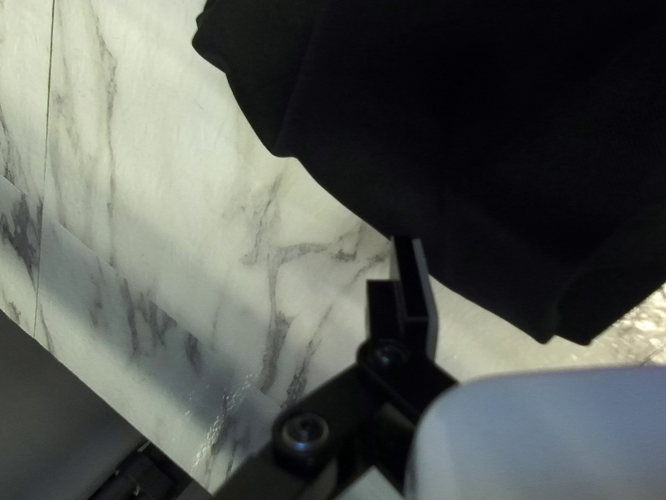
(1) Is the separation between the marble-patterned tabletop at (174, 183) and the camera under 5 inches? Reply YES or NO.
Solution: NO.
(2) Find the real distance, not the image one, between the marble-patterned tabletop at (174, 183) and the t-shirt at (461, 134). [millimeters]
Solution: 159
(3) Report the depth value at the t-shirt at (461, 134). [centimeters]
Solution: 17.4
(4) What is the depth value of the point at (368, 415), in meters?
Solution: 0.096
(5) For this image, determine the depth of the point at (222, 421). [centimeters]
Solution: 35.6
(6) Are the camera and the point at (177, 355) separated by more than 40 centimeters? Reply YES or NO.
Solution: NO.
